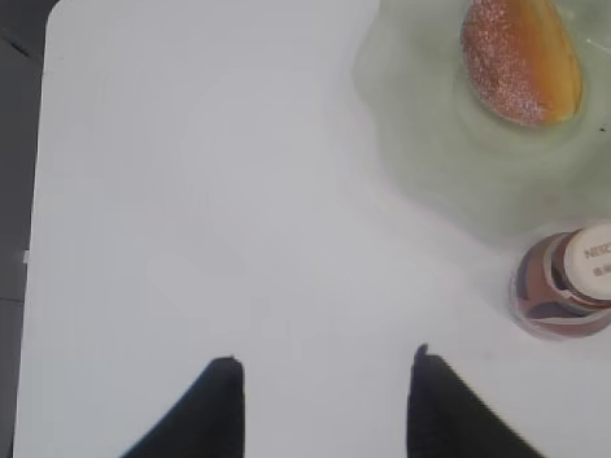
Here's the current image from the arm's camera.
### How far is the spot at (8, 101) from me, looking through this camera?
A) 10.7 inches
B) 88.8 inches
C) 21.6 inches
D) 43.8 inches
D) 43.8 inches

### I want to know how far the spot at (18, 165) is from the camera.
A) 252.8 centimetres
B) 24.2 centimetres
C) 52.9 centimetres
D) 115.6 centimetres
D) 115.6 centimetres

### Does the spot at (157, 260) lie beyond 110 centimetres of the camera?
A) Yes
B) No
B) No

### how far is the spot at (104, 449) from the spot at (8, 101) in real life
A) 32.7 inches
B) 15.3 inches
A) 32.7 inches

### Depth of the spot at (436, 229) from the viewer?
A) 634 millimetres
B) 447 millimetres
B) 447 millimetres

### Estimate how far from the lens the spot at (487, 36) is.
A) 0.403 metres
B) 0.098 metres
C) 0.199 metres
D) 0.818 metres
A) 0.403 metres

